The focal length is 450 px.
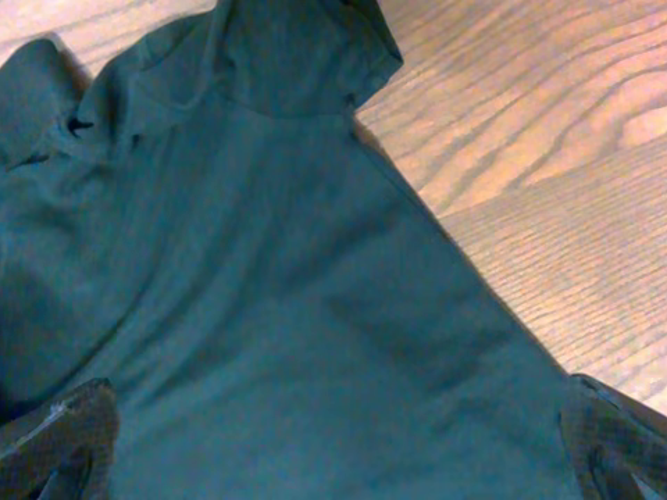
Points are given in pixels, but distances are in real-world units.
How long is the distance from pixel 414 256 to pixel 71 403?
253mm

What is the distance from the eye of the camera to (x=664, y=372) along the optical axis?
0.988ft

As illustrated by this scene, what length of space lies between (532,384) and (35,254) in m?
0.371

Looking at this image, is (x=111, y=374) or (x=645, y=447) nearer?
(x=645, y=447)

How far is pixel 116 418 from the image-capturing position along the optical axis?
3.83 inches

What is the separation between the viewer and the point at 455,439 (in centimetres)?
31.3

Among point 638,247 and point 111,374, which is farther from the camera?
point 111,374

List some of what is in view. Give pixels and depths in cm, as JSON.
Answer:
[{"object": "flat shirt", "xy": [242, 278], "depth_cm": 32.3}]

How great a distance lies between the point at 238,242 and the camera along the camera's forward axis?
32.2 centimetres

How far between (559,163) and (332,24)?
181 millimetres

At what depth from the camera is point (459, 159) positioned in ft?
1.009

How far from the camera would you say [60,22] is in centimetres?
32.8

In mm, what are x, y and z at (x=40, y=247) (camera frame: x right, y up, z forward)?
(-218, 2, 334)

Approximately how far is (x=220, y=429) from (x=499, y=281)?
0.226 m

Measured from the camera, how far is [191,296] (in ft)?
1.073

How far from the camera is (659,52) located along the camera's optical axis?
11.56 inches

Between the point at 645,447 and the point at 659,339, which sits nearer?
the point at 645,447

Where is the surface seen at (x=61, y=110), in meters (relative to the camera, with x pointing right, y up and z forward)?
(-0.199, 0.102, 0.327)
